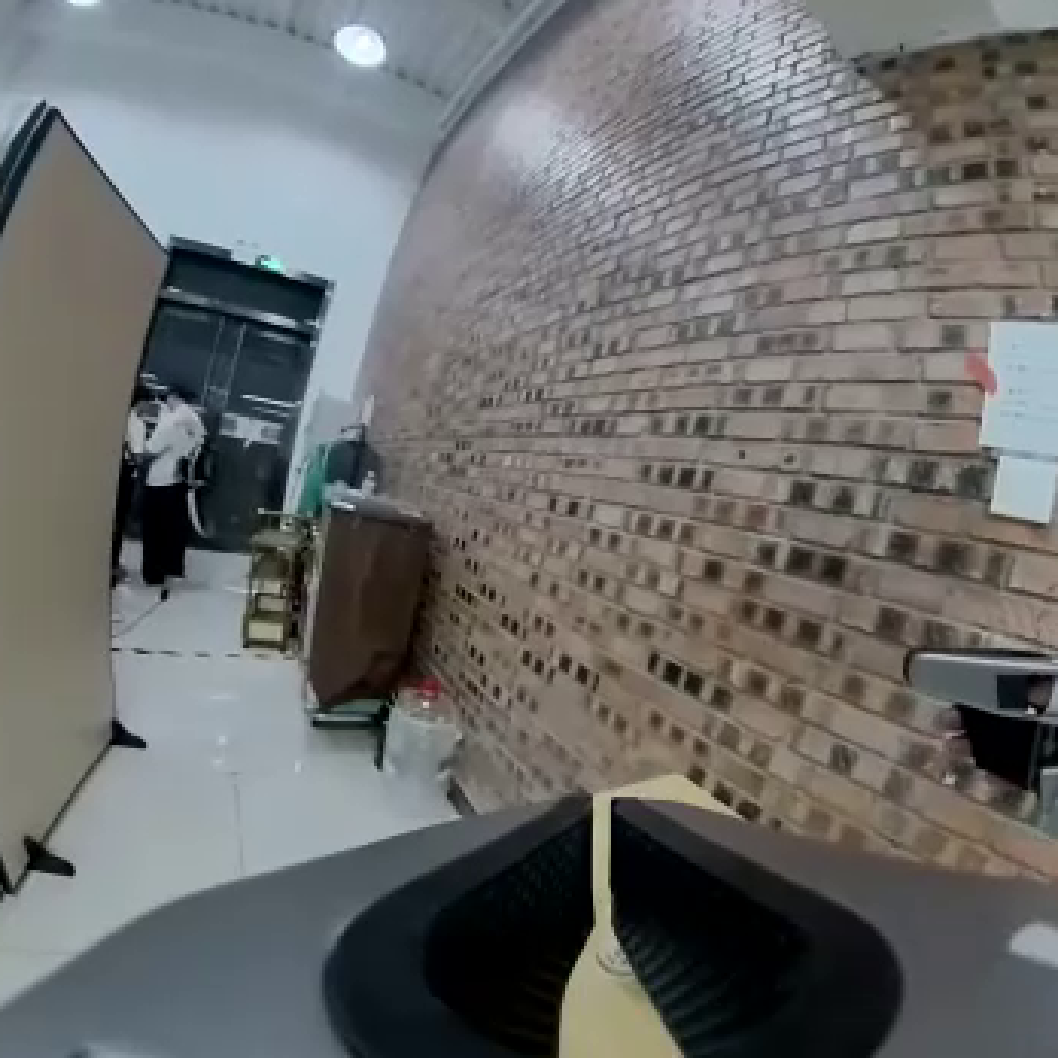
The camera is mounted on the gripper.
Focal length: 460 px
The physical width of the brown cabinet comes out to 48 cm.
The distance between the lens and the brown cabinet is 177 cm.
